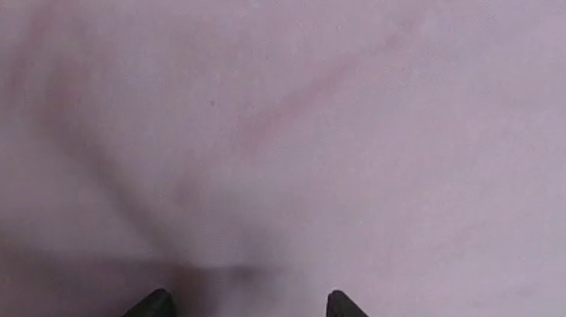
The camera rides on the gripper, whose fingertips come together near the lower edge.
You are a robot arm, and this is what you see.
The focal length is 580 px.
The distance from the fingertips to the pink cloth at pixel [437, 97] is 3.4 inches.
